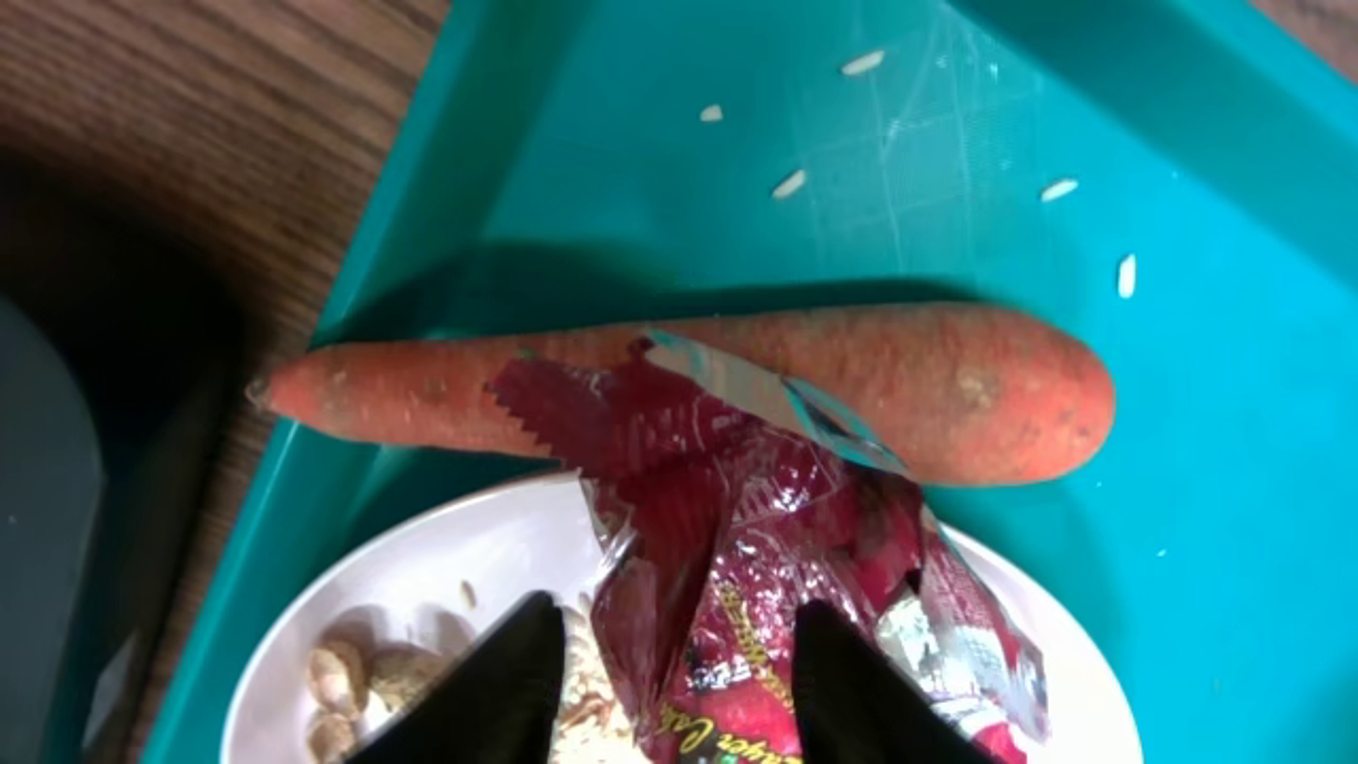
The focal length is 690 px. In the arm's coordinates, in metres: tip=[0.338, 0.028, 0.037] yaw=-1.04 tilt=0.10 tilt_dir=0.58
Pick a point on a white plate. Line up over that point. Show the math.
White plate: pixel (506, 540)
Going straight down, the gripper lands at: (674, 628)
Gap right in the picture: about -0.031 m
Gap up in the picture: about -0.007 m (as if seen from straight overhead; perspective puts the point's pixel above the landing spot)
Picture right, in the arm's axes = (cos(yaw), sin(yaw)) = (cos(-1.04), sin(-1.04)) = (0.506, -0.862)
Picture up, in the arm's axes = (-sin(yaw), cos(yaw)) = (0.862, 0.506)
Move = gap right * picture right + gap up * picture up = -0.031 * (0.506, -0.862) + (-0.007) * (0.862, 0.506) = (-0.022, 0.023) m
New position = tip + move = (0.338, 0.028) + (-0.022, 0.023) = (0.316, 0.051) m
Distance to move = sqrt((-0.022)^2 + 0.023^2) = 0.032 m
Lined up to begin with (within 0.02 m)? 0.032 >= 0.02, so no
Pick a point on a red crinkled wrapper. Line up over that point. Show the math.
Red crinkled wrapper: pixel (760, 527)
Going straight down, the gripper lands at: (674, 628)
Gap right in the picture: about 0.011 m
Gap up in the picture: about 0.020 m
Picture right, in the arm's axes = (cos(yaw), sin(yaw)) = (cos(-1.04), sin(-1.04)) = (0.506, -0.862)
Picture up, in the arm's axes = (-sin(yaw), cos(yaw)) = (0.862, 0.506)
Move = gap right * picture right + gap up * picture up = 0.011 * (0.506, -0.862) + 0.020 * (0.862, 0.506) = (0.023, 0.001) m
New position = tip + move = (0.338, 0.028) + (0.023, 0.001) = (0.361, 0.029) m
Distance to move = sqrt(0.023^2 + 0.001^2) = 0.023 m
Lined up to begin with (within 0.02 m)? 0.023 >= 0.02, so no
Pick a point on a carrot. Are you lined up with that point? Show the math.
Carrot: pixel (979, 389)
Going straight down, the gripper lands at: (674, 628)
Gap right in the picture: about 0.042 m
Gap up in the picture: about 0.031 m
Picture right, in the arm's axes = (cos(yaw), sin(yaw)) = (cos(-1.04), sin(-1.04)) = (0.506, -0.862)
Picture up, in the arm's axes = (-sin(yaw), cos(yaw)) = (0.862, 0.506)
Move = gap right * picture right + gap up * picture up = 0.042 * (0.506, -0.862) + 0.031 * (0.862, 0.506) = (0.048, -0.021) m
New position = tip + move = (0.338, 0.028) + (0.048, -0.021) = (0.386, 0.007) m
Distance to move = sqrt(0.048^2 + (-0.021)^2) = 0.052 m
Lined up (within 0.02 m)? 0.052 >= 0.02, so no
